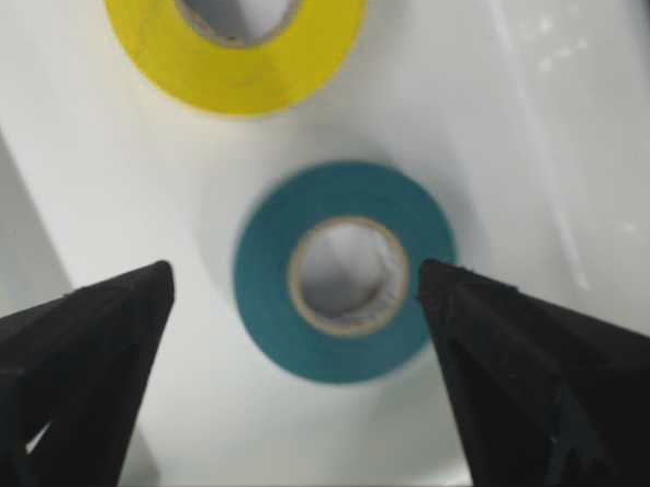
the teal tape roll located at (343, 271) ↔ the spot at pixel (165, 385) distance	6.9 cm
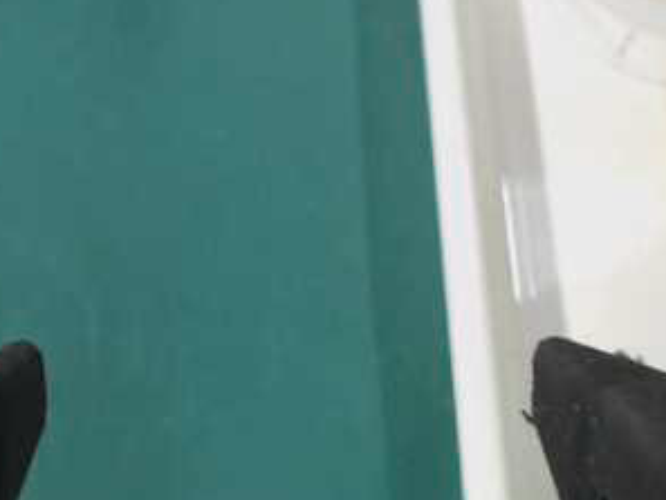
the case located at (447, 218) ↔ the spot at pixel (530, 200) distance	4.9 cm
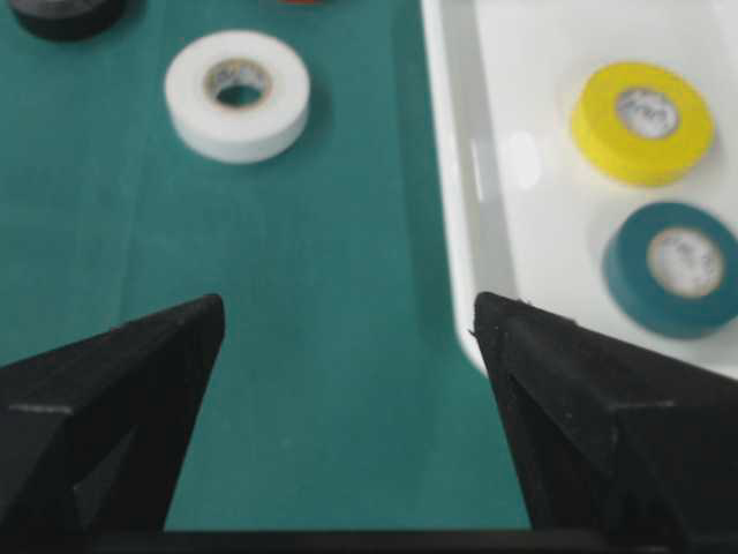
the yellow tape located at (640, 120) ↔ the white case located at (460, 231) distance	13.5 cm
